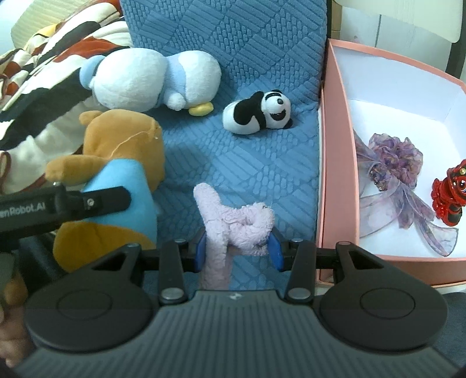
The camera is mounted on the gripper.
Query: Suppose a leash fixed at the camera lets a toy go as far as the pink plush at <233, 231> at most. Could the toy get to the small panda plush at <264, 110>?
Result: No
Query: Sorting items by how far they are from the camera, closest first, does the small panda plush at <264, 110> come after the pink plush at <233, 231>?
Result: Yes
